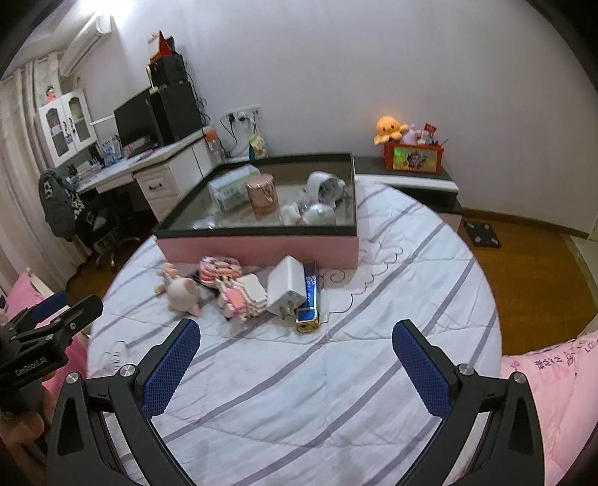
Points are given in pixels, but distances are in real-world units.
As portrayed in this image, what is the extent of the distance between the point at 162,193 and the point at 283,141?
2.640 ft

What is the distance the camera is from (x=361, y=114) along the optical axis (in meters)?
1.115

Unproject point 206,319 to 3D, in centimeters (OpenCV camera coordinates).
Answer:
(-9.8, 7.0, 23.7)

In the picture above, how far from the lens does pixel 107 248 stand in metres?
1.551

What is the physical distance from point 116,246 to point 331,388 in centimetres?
225.5

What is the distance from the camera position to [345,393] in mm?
161

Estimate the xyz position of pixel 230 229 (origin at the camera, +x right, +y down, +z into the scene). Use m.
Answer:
(-0.074, -0.031, 0.258)

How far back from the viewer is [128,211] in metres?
1.553

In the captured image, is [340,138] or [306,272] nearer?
[306,272]

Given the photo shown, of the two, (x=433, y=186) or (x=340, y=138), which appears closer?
(x=433, y=186)

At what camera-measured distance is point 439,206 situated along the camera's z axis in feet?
3.327

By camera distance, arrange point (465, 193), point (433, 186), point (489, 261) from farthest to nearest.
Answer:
point (465, 193), point (489, 261), point (433, 186)

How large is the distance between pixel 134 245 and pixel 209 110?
1327 mm

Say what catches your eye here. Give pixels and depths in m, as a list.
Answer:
- red box (413, 157): 1.026 m
- blue-and-gold lighter (308, 307): 0.218 m
- white clock (324, 185): 0.331 m
- white charger (288, 288): 0.211 m
- orange plush (389, 129): 0.997 m
- pink box (262, 249): 0.269 m

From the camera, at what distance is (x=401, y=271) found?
0.797 feet

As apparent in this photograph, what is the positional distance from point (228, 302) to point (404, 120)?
1397 mm

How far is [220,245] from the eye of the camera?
0.908ft

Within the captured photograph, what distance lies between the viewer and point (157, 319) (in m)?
0.242
